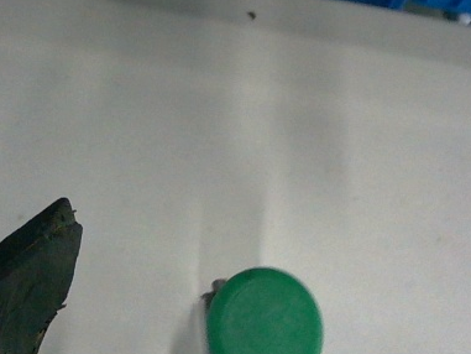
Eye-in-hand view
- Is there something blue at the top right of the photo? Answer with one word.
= Yes
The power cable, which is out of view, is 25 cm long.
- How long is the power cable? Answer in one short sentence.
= The power cable is 25 cm long.
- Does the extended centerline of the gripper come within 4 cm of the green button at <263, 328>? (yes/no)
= No.
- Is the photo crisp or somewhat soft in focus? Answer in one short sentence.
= The photo is somewhat soft and blurry.
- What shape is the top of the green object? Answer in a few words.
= Round, like a disc
